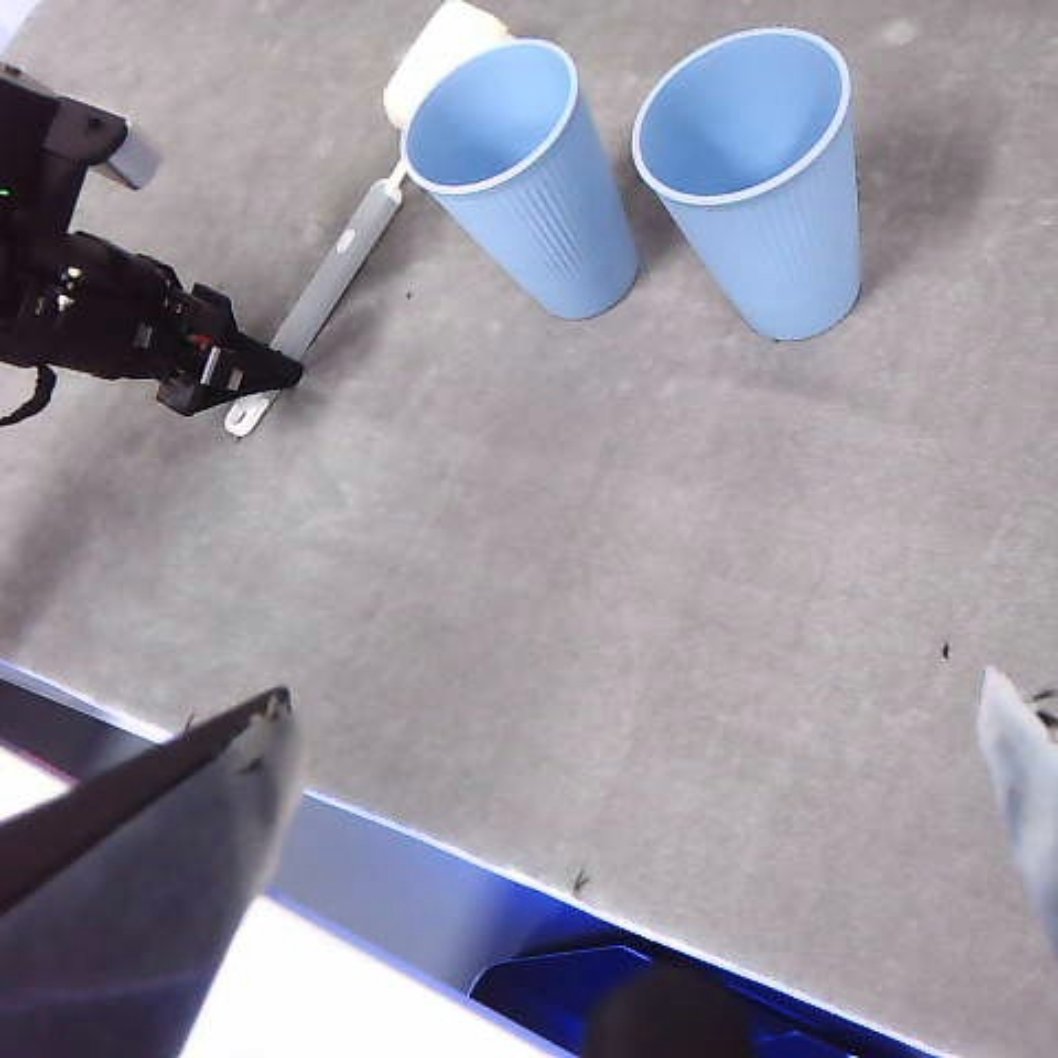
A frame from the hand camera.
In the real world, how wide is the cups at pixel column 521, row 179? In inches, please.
2.9 in.

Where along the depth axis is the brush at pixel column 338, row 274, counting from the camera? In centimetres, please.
56.3 cm.

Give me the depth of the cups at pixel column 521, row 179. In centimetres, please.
39.8 cm.

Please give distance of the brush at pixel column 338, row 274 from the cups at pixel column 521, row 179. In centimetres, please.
20.7 cm.

